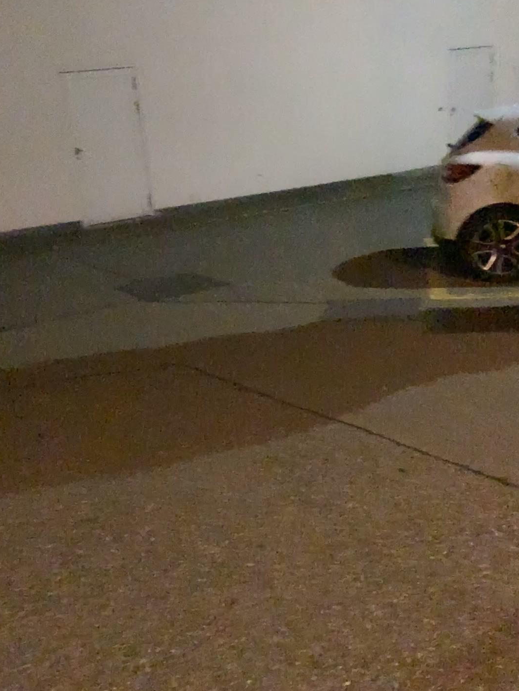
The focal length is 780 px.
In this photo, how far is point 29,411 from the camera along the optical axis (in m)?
4.26

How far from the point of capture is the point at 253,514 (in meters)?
3.03

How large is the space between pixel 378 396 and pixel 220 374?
3.29ft

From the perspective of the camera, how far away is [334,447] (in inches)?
138

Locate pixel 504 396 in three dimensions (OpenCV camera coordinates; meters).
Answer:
(1.21, 0.26, 3.90)

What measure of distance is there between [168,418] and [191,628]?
1713 mm

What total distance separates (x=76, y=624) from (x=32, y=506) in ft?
2.88

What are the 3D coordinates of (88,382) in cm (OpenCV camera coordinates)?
(-103, 22, 466)

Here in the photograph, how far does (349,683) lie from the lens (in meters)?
2.12

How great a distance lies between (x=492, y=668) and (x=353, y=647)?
0.38 m

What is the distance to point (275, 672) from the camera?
2.19 m

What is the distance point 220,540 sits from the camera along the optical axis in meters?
2.87

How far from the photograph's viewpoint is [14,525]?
310 cm

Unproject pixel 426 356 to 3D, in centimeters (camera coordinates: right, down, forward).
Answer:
(97, 6, 456)

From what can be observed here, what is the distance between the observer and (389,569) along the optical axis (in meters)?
2.60

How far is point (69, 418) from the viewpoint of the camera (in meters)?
4.13
